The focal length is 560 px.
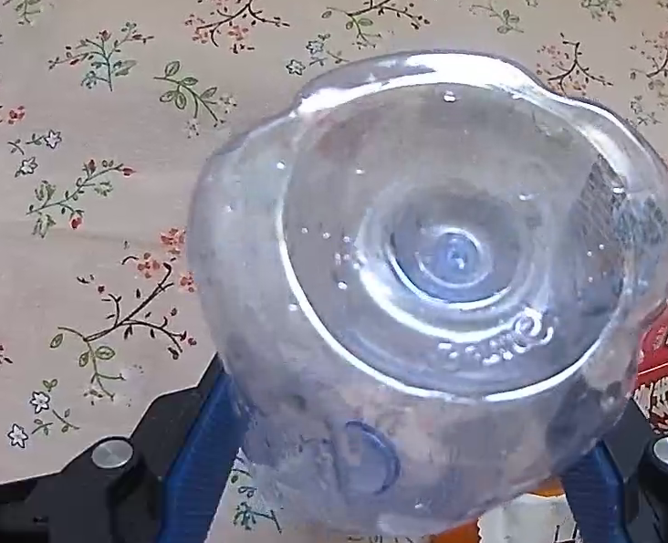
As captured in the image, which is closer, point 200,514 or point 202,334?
point 200,514

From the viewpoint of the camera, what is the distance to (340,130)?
0.297ft

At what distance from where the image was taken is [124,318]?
222 mm

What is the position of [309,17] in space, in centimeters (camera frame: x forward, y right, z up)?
(28.6, -1.5, 13.8)

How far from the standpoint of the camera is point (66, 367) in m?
0.211

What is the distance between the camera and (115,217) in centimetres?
23.5

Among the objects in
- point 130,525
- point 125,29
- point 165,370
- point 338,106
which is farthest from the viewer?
point 125,29

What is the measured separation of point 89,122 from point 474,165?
0.221m

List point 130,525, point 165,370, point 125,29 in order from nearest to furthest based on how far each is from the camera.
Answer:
point 130,525 → point 165,370 → point 125,29

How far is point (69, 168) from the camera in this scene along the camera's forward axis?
24.0 centimetres

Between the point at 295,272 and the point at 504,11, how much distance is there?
29.9cm

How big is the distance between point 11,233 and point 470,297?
8.66 inches

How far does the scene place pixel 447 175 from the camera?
0.088 metres

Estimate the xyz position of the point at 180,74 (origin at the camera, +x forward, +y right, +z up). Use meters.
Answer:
(0.263, -0.079, 0.096)

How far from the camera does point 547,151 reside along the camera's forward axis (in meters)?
0.087

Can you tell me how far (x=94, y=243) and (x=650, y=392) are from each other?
237 millimetres

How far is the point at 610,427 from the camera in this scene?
0.081 m

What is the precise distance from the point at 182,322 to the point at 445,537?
135 mm

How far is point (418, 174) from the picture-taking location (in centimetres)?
8.9

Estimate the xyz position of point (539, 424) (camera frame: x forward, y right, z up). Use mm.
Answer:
(77, 29, -23)

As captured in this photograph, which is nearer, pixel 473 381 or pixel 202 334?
pixel 473 381

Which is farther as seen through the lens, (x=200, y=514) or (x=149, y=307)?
(x=149, y=307)
